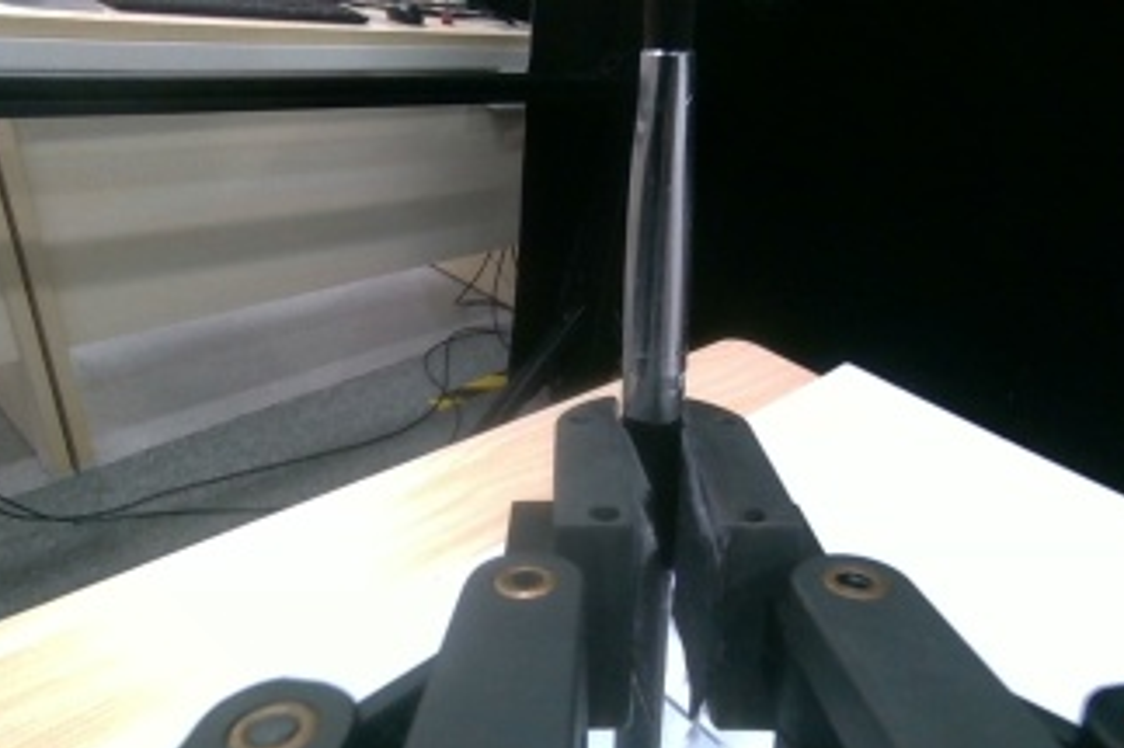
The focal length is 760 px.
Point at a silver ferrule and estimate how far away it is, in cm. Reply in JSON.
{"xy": [659, 213], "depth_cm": 9.0}
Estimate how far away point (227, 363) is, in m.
1.637
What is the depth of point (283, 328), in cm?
175.2
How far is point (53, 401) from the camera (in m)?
1.271
